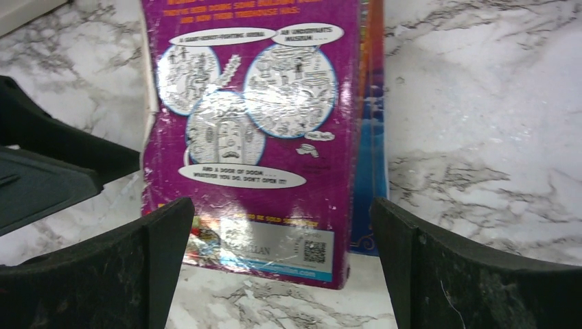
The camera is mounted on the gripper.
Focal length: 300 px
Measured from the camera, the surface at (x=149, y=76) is 18.0 centimetres away.
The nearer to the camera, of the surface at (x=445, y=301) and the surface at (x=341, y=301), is the surface at (x=445, y=301).
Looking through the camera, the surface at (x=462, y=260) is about 7.2 centimetres away.
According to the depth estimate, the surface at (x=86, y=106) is 34.9 centimetres from the camera.
